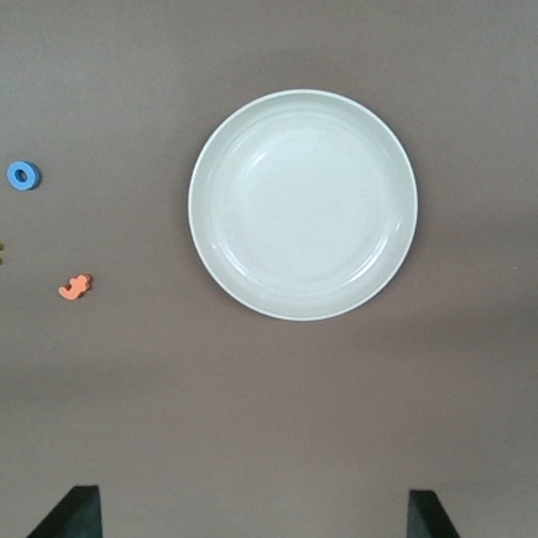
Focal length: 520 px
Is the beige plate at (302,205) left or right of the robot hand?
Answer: right
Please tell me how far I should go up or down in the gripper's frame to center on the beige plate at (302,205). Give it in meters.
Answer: up 0.118
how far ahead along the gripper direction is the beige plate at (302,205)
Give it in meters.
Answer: 0.320
